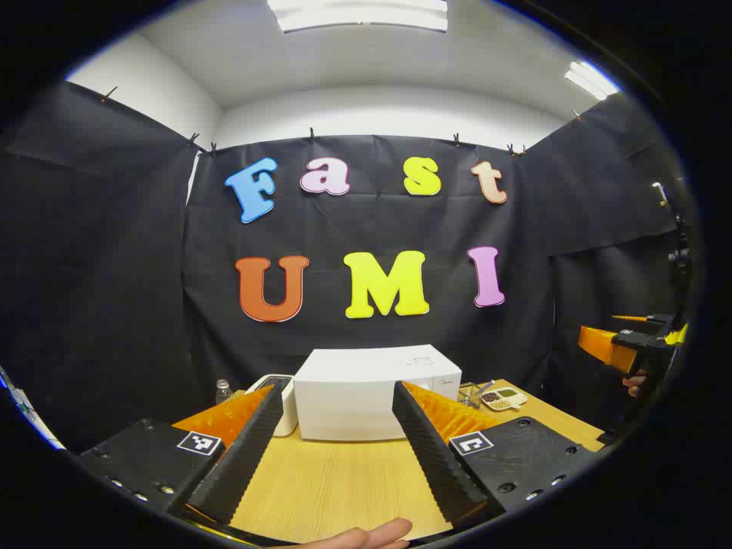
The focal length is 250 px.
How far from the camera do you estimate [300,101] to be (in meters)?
1.237

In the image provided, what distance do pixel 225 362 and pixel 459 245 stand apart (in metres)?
1.125

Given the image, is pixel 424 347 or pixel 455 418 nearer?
pixel 455 418

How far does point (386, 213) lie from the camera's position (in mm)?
980

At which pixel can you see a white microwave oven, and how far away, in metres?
[371, 399], 0.469 metres

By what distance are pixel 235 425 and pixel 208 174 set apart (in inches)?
48.88

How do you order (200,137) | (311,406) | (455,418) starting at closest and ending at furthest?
1. (455,418)
2. (311,406)
3. (200,137)

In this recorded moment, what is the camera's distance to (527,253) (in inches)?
38.21

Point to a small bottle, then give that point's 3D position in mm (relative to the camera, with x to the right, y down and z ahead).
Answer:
[223, 390], at (-316, 303, 425)

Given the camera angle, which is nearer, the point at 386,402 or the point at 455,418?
the point at 455,418

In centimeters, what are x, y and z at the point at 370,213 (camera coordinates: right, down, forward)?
(2.1, -28.6, 97.4)

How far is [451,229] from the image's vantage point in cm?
98.0

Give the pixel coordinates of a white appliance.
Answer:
[287,417]

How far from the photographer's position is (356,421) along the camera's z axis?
0.467 metres

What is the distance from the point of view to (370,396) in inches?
18.47

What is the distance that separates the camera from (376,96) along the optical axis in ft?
4.270

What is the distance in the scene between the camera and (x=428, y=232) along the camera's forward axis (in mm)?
990

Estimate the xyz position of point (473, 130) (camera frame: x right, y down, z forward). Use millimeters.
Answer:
(665, -963, 1110)

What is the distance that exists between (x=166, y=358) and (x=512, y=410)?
121.5 centimetres

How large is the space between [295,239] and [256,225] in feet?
0.616
